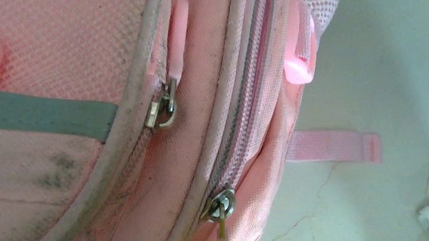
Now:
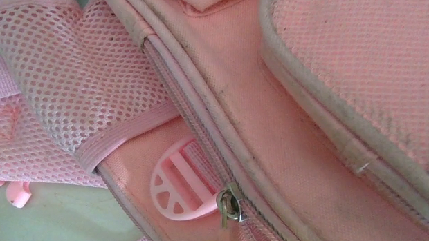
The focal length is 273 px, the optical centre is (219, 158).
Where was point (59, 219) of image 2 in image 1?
out of view
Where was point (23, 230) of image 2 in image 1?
out of view
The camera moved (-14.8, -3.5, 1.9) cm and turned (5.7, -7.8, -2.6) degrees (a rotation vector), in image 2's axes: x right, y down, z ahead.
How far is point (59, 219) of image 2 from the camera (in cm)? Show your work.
Match in image 1: out of view, so can't triangulate
Depth: about 15.3 cm
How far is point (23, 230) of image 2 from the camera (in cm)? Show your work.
Match in image 1: out of view, so can't triangulate
Depth: about 14.9 cm
